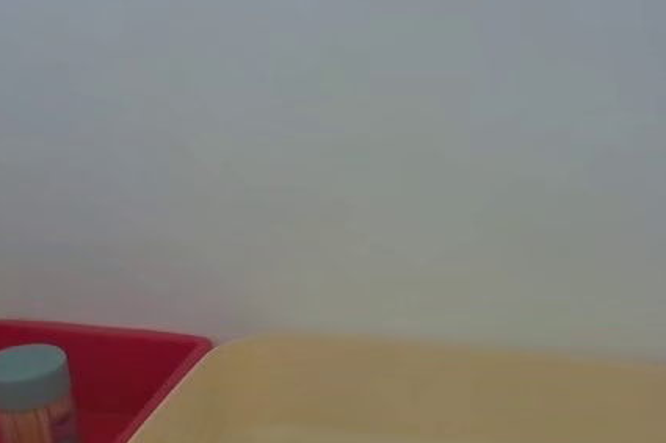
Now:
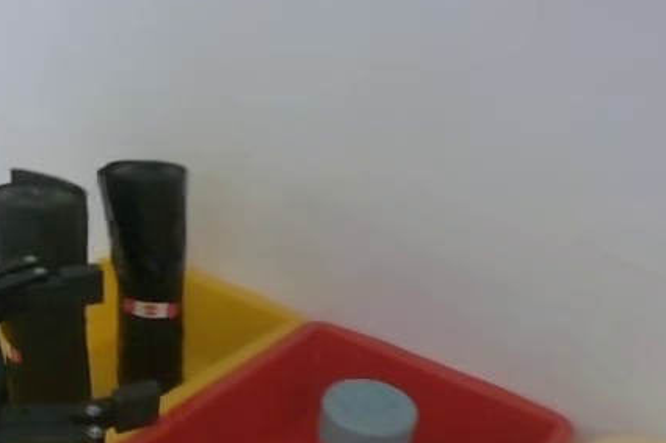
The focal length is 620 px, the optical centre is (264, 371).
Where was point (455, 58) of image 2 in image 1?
[20, 68]
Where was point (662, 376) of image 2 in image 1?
[250, 283]
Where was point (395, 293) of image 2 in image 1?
[48, 276]
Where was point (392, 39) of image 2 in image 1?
out of view
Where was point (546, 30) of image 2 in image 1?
[73, 35]
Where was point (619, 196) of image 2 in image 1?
[168, 151]
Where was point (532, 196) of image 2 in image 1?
[114, 166]
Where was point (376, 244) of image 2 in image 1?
[19, 238]
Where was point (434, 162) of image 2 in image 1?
[37, 155]
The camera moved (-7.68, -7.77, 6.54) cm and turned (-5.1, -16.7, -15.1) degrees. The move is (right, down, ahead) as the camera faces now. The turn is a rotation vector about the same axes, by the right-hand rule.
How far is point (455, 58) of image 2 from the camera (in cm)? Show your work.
Match in image 1: (20, 68)
Lens distortion: small
Corrected for the turn = (20, 68) rotated by (5.1, 16.7, 15.1) degrees = (295, -16)
Disparity in x = 295 - 455 = -160 px
Pixels from centre = 295 - 264 = 31 px
Depth = (focal length * move right - pixels from centre * move ahead) / disparity = (620 * (-7.68) - 31 * 6.54) / (-160) = (-4761.6 - 202.74) / (-160) = -4964.34 / (-160) = 31.0 cm
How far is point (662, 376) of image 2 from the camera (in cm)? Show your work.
Match in image 1: (250, 283)
Lens distortion: small
Corrected for the turn = (250, 283) rotated by (5.1, 16.7, 15.1) degrees = (467, 245)
Disparity in x = 467 - 662 = -195 px
Pixels from centre = 467 - 264 = 203 px
Depth = (focal length * move right - pixels from centre * move ahead) / disparity = (620 * (-7.68) - 203 * 6.54) / (-195) = (-4761.6 - 1327.62) / (-195) = -6089.22 / (-195) = 31.2 cm
